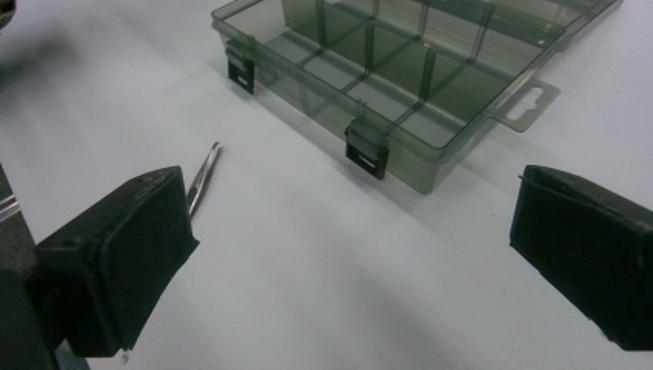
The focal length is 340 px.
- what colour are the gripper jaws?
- black
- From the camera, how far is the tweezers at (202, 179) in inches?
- 8.0 in
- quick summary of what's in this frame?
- An open, compartmented case and a thin metal tool lie on a pale surface, with the gripper's two jaws at the sides.
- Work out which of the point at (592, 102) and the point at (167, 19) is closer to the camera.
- the point at (592, 102)
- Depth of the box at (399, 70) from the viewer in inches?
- 8.9 in
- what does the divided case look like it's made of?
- It looks like see-through tinted plastic.
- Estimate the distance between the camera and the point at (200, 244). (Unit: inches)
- 7.1 in
